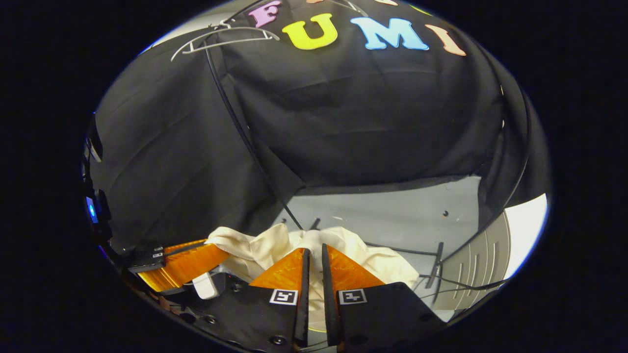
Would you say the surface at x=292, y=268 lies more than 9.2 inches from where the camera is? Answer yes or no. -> No
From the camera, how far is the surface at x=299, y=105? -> The surface at x=299, y=105 sits about 0.809 metres away.
